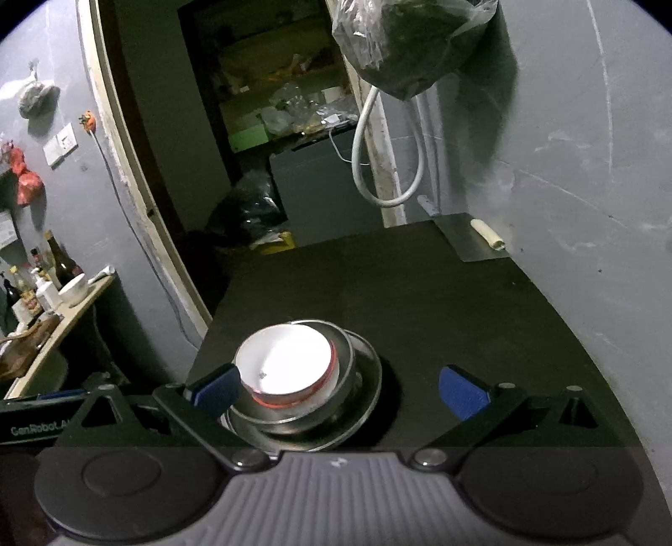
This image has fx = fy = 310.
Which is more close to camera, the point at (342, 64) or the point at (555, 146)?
The point at (555, 146).
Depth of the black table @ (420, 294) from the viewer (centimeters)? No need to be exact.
40 centimetres.
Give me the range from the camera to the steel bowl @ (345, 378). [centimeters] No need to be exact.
24 centimetres.
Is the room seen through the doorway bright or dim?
Dim
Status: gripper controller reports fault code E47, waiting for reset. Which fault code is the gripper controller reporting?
Fault code E47
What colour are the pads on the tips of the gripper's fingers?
Dark blue
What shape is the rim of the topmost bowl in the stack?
Round
